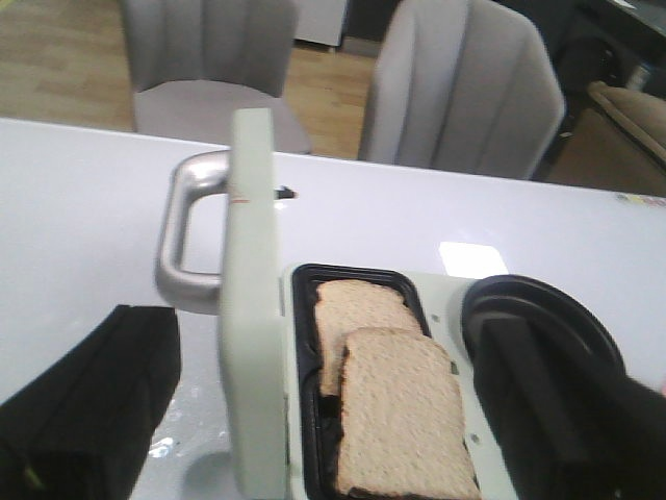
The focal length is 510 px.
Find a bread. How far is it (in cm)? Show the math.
Location: (403, 422)
Edge pixels: (342, 410), (462, 415)
Size in pixels = √((462 − 342)² + (415 − 410)²) = 120 px
Physical size ≈ 9.9 cm
Depth = focal length × physical size / size in pixels = 510 × 9.9 / 120 = 42.1 cm
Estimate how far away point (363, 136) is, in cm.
124.0
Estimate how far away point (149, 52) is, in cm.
141.3
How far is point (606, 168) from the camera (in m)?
1.67
